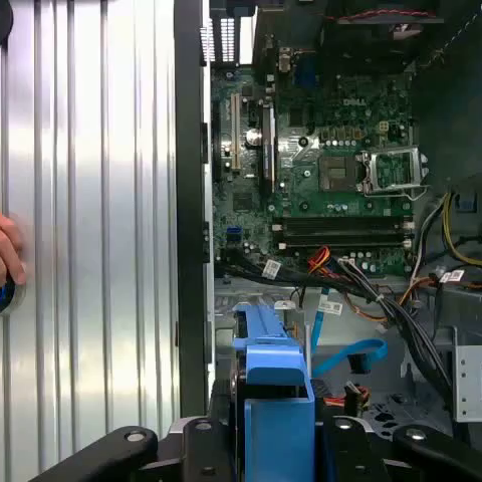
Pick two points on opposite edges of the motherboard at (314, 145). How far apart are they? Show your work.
Physical size ≈ 21.4 cm
Edges: (302, 263), (321, 80)
Size in pixels = √((321 − 302)² + (263 − 80)²) = 184 px
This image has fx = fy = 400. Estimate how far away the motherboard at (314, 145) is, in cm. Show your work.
Distance from the camera = focal length × physical size ÷ size in pixels = 400 × 21.4 ÷ 184 = 46.5 cm
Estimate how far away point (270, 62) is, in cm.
44.7
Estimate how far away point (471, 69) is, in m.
0.356
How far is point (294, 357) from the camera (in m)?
0.117
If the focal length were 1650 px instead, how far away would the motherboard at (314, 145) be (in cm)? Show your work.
Distance from the camera = focal length × physical size ÷ size in pixels = 1650 × 21.4 ÷ 184 = 191.9 cm
